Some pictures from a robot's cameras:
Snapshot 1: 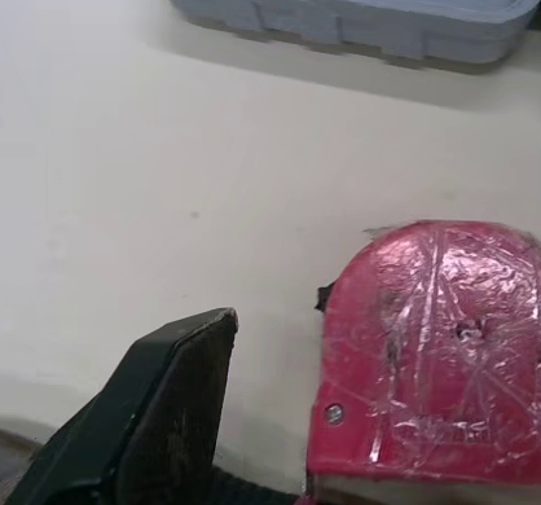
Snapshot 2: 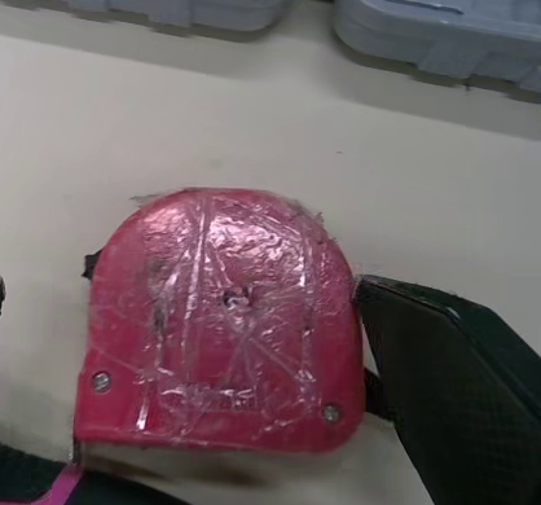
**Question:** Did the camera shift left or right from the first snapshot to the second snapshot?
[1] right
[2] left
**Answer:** 1

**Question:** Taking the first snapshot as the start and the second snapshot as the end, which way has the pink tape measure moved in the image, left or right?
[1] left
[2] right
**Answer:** 1

